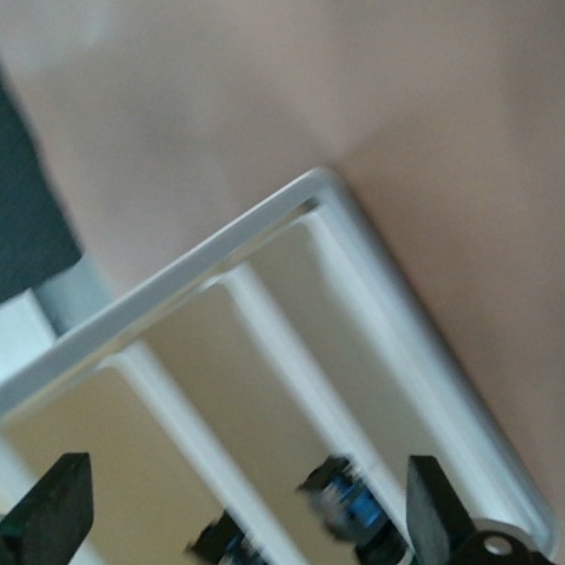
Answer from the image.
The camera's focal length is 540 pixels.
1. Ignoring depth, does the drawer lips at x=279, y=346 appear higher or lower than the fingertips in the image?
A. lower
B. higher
B.
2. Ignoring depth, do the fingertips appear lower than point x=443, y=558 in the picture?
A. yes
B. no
B.
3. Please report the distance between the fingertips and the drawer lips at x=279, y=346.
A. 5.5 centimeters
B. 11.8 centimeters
B.
